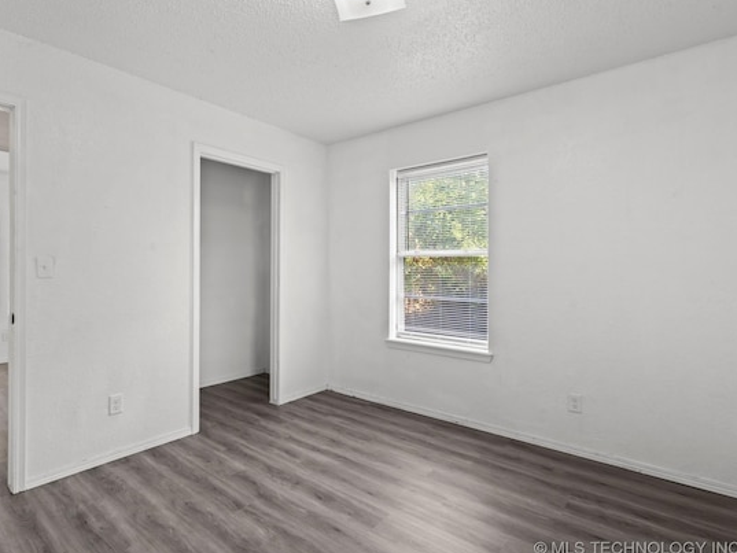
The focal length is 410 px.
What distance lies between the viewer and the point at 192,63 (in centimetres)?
258

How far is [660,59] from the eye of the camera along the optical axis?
2.62 metres

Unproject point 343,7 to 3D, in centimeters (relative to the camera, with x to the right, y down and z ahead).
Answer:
(-12, -131, 198)

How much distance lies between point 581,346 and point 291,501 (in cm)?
214

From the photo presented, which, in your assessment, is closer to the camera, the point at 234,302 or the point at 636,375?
the point at 636,375

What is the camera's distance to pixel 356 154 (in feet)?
13.5

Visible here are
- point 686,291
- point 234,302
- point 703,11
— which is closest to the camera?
point 703,11

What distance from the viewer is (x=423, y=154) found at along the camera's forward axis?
3.65 m

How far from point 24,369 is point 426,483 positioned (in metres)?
2.44

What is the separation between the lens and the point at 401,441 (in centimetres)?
311

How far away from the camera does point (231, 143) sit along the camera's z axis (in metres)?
3.37

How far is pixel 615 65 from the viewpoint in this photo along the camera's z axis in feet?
8.90

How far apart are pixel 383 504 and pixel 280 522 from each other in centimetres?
56

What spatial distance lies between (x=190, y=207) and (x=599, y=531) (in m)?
3.22

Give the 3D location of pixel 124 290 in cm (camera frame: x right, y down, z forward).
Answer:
(-168, 9, 272)

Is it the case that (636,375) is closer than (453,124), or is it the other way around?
(636,375)

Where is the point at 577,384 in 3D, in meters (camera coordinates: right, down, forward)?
(1.43, 0.75, 2.93)

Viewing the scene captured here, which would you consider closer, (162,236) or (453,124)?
(162,236)

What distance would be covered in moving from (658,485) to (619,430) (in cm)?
34

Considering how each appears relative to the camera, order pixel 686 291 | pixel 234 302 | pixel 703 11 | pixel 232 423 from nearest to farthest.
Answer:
pixel 703 11 < pixel 686 291 < pixel 232 423 < pixel 234 302

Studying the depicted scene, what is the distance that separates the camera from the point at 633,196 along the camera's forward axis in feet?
8.92

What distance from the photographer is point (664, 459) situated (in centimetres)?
264

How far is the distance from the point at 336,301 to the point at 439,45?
258cm
